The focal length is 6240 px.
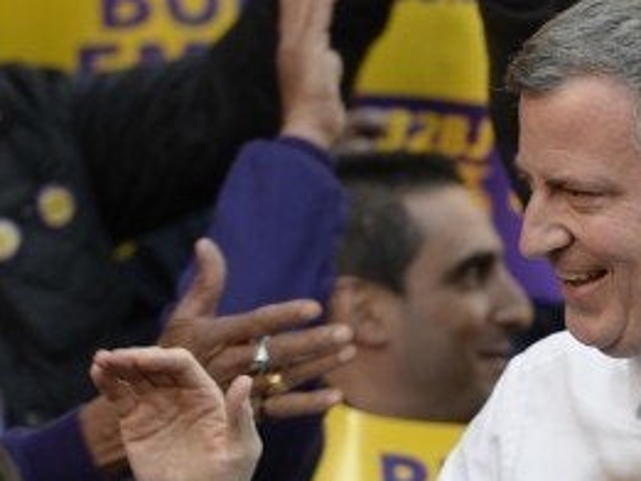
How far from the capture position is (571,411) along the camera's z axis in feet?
31.3

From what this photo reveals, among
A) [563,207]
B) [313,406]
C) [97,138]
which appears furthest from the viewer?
[97,138]

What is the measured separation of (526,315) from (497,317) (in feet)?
0.33

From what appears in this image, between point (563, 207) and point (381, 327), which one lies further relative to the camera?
point (381, 327)

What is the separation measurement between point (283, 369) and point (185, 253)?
2663 millimetres

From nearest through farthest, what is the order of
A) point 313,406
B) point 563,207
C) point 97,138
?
point 563,207, point 313,406, point 97,138

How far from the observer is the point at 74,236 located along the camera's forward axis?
12902 mm

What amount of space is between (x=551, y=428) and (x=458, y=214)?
4726 mm

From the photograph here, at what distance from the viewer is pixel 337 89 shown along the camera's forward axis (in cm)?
1236

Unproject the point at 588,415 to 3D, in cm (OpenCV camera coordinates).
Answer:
(40, 27, 942)

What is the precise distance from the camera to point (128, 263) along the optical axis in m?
13.4

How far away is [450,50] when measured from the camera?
1333cm

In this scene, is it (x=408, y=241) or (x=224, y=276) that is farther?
(x=408, y=241)

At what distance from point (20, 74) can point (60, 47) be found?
1.00 meters

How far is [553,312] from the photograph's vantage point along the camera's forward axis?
14430 mm

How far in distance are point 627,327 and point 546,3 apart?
202 centimetres

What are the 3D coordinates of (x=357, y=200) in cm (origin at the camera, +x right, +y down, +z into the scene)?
(9, -9, 1440)

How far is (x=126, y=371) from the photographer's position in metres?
9.53

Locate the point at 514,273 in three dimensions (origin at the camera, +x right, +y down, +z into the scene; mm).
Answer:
(432, 74, 13869)

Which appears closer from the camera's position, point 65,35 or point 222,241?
point 222,241

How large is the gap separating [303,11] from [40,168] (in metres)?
0.92

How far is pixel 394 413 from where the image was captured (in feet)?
45.5

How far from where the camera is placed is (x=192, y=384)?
950cm
